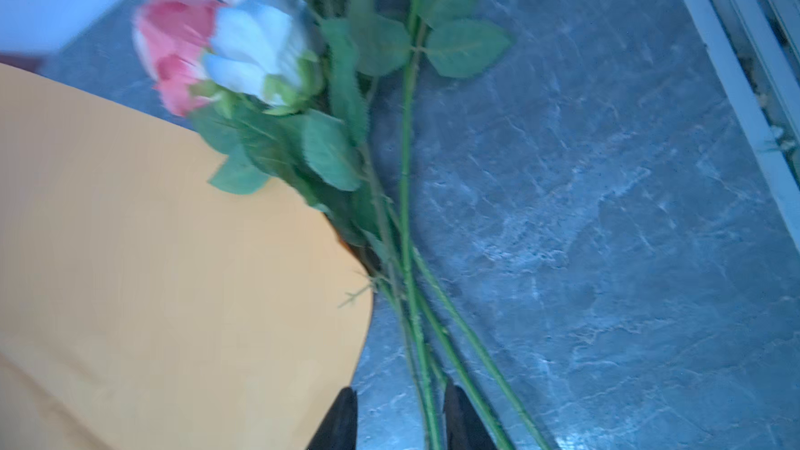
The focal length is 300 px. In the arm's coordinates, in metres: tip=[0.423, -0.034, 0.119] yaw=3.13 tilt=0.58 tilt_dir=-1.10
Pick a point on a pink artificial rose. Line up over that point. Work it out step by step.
Pink artificial rose: pixel (174, 23)
Going straight down, the gripper lands at: (443, 323)
Error right in the picture ≈ -0.163 m
Error up in the picture ≈ 0.178 m
Picture right, in the arm's axes = (cos(yaw), sin(yaw)) = (cos(3.13), sin(3.13)) = (-1.000, 0.012)
Picture up, in the arm's axes = (-sin(yaw), cos(yaw)) = (-0.012, -1.000)
Move = error right × picture right + error up × picture up = -0.163 × (-1.000, 0.012) + 0.178 × (-0.012, -1.000) = (0.161, -0.180) m
Goal = tip + move = (0.423, -0.034) + (0.161, -0.180) = (0.584, -0.214) m
Length of the move = √(0.161² + (-0.180)²) = 0.241 m
Lined up to begin with (within 0.02 m)? 0.241 ≥ 0.02, so no
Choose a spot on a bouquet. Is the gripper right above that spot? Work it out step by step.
Bouquet: pixel (270, 63)
Going straight down, the gripper lands at: (443, 323)
Error right in the picture ≈ -0.090 m
Error up in the picture ≈ 0.142 m
Picture right, in the arm's axes = (cos(yaw), sin(yaw)) = (cos(3.13), sin(3.13)) = (-1.000, 0.012)
Picture up, in the arm's axes = (-sin(yaw), cos(yaw)) = (-0.012, -1.000)
Move = error right × picture right + error up × picture up = -0.090 × (-1.000, 0.012) + 0.142 × (-0.012, -1.000) = (0.088, -0.143) m
Goal = tip + move = (0.423, -0.034) + (0.088, -0.143) = (0.511, -0.177) m
Length of the move = √(0.088² + (-0.143)²) = 0.168 m
Lined up (within 0.02 m)? 0.168 ≥ 0.02, so no
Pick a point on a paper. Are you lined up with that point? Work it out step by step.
Paper: pixel (161, 337)
Going straight down, the gripper lands at: (443, 323)
Error right in the picture ≈ -0.241 m
Error up in the picture ≈ -0.029 m
Picture right, in the arm's axes = (cos(yaw), sin(yaw)) = (cos(3.13), sin(3.13)) = (-1.000, 0.012)
Picture up, in the arm's axes = (-sin(yaw), cos(yaw)) = (-0.012, -1.000)
Move = error right × picture right + error up × picture up = -0.241 × (-1.000, 0.012) + (-0.029) × (-0.012, -1.000) = (0.241, 0.026) m
Goal = tip + move = (0.423, -0.034) + (0.241, 0.026) = (0.664, -0.008) m
Length of the move = √(0.241² + 0.026²) = 0.242 m
Lined up (within 0.02 m)? 0.242 ≥ 0.02, so no
